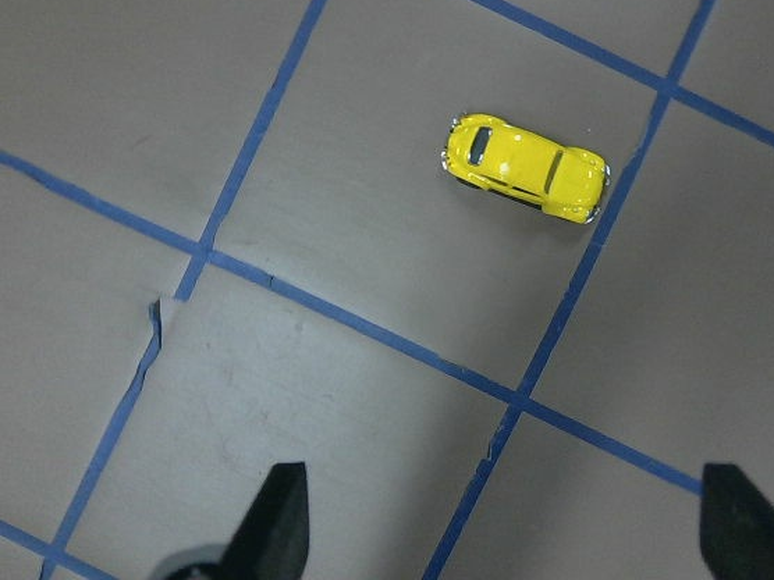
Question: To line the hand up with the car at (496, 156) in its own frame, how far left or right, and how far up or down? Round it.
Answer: 2 cm to the right / 9 cm up

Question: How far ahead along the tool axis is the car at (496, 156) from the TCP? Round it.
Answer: ~26 cm

